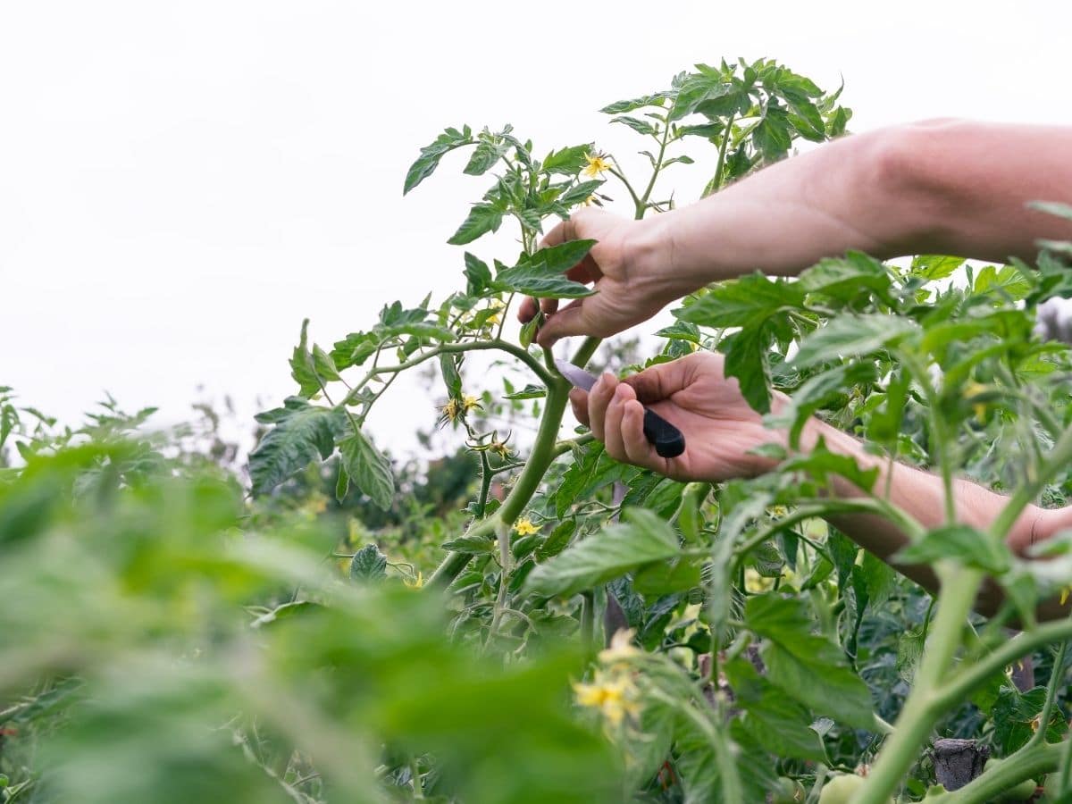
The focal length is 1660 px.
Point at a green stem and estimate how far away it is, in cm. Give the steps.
Pixel: (530, 467)
Opposite edges: (439, 588), (598, 339)
Apparent size = sqrt((598 - 439)**2 + (588 - 339)**2) = 295 px
Real size ~ 23.6 cm
Depth = focal length * real size / apparent size = 1660 * 23.6 / 295 = 132.8 cm
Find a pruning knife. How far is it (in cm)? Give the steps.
Pixel: (652, 419)
Opposite edges: (556, 360), (684, 450)
Apparent size = sqrt((684 - 556)**2 + (450 - 360)**2) = 156 px
Real size ~ 11.6 cm
Depth = focal length * real size / apparent size = 1660 * 11.6 / 156 = 123.4 cm
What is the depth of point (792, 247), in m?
1.163
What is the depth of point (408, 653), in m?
0.649
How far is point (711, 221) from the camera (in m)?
1.206
